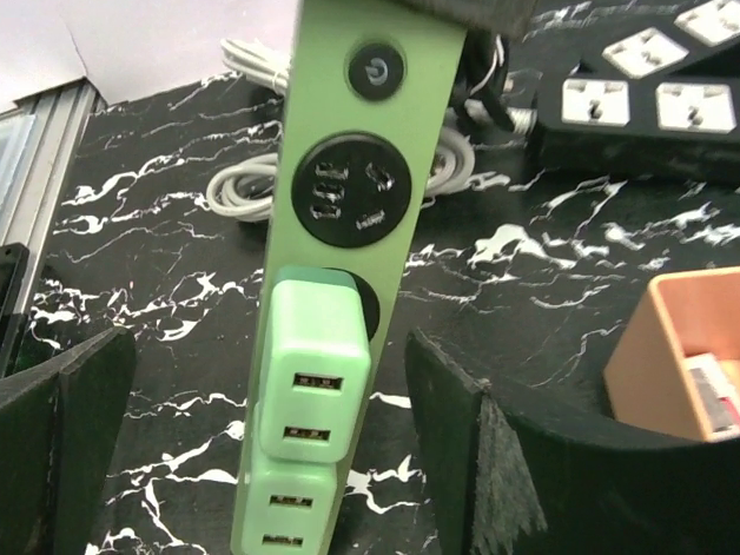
Operator: Camera's view: is leftward or rightward the way to push the green power strip at (361, 131) so it ends up touching the black power strip at (684, 127)?
1) rightward
2) leftward
Robot: 1
Operator: If a strip of tape covers one side edge of the picture far enough to hide the green power strip at (361, 131) but not the black power strip at (684, 127), which edge is it on: right or left?
1) left
2) right
Robot: 1
Operator: If a robot cleared objects in order of distance from the camera, farthest first, would the green power strip at (361, 131) be cleared before the black power strip at (684, 127)?
1) yes
2) no
Robot: 2
